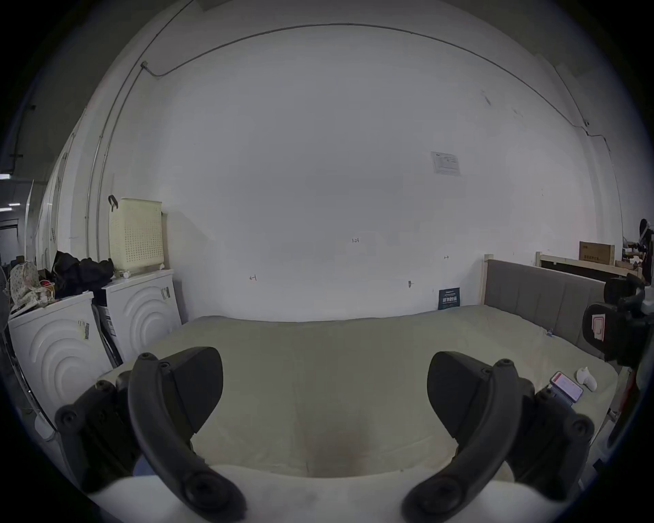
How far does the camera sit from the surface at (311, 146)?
~104.2 cm
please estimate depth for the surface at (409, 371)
~56.8 cm
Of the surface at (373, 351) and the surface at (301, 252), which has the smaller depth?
the surface at (373, 351)
